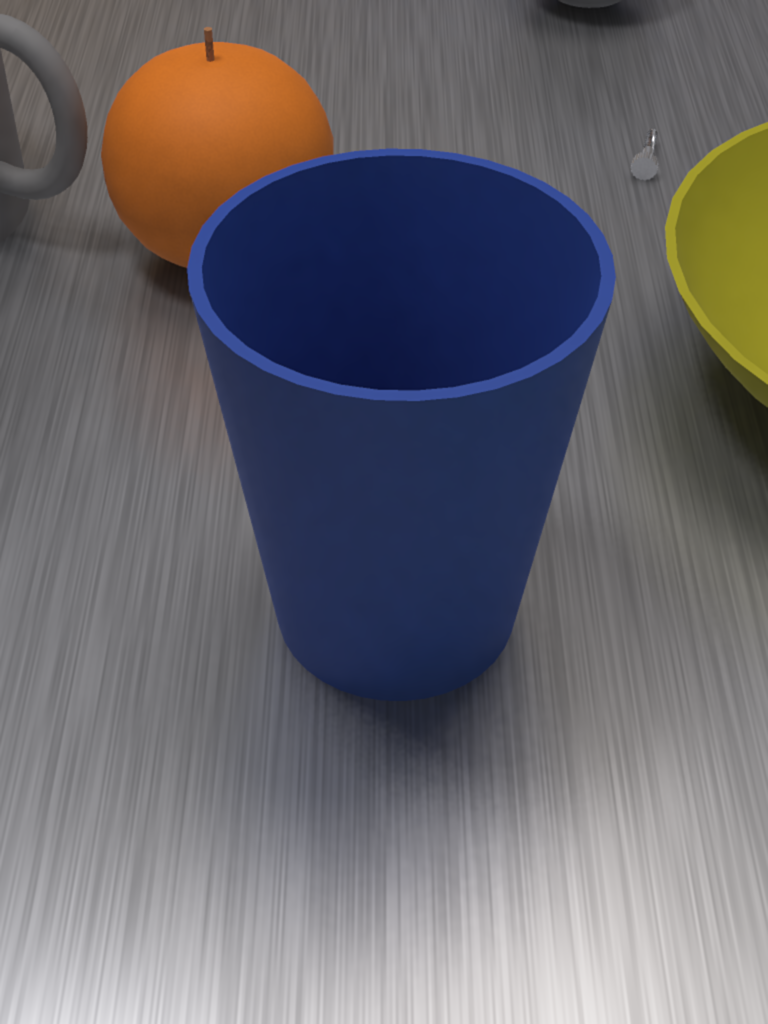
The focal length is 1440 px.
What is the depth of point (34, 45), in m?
0.439
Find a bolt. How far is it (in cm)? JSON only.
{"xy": [646, 159], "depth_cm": 52.0}
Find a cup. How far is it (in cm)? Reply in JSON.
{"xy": [399, 476], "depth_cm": 28.8}
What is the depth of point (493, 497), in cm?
30.2
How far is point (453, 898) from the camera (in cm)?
32.0
